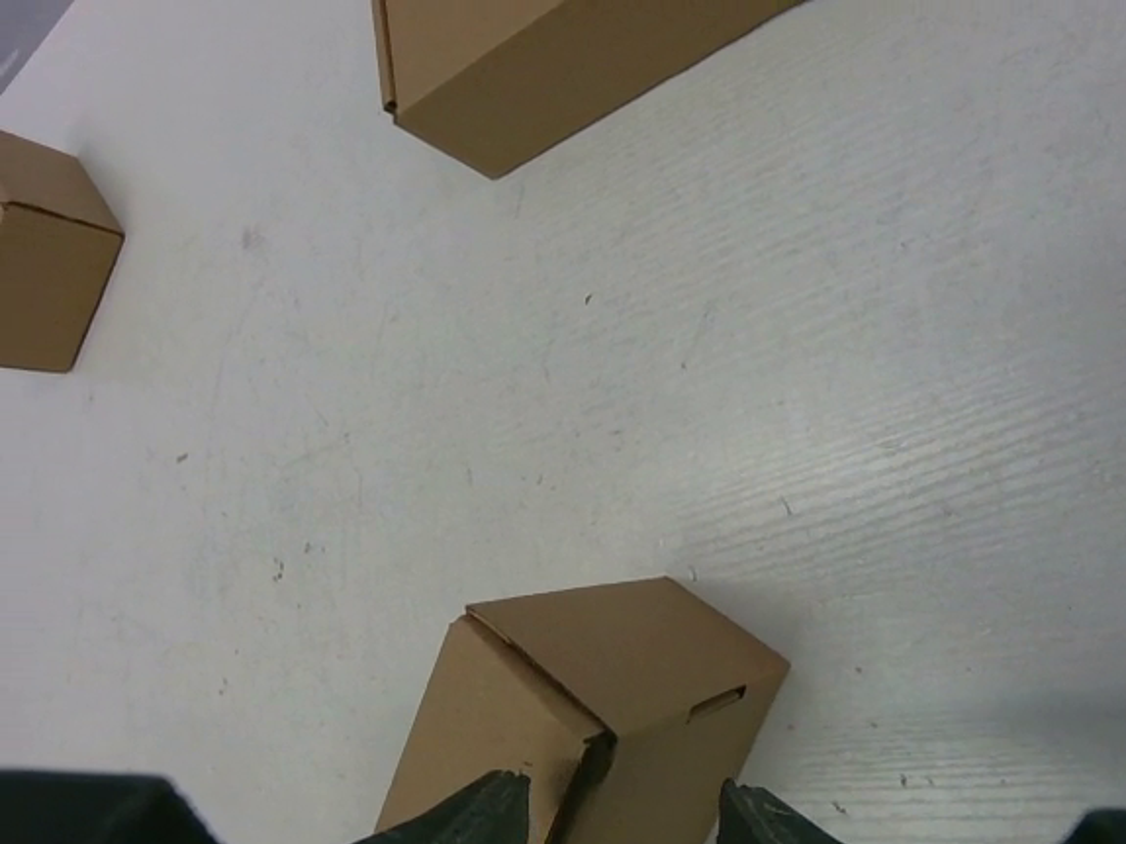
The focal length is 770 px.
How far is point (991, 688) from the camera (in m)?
0.196
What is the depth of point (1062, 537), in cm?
18.9
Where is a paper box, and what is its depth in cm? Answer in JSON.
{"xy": [59, 230], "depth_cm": 45.0}
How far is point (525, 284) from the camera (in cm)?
28.9
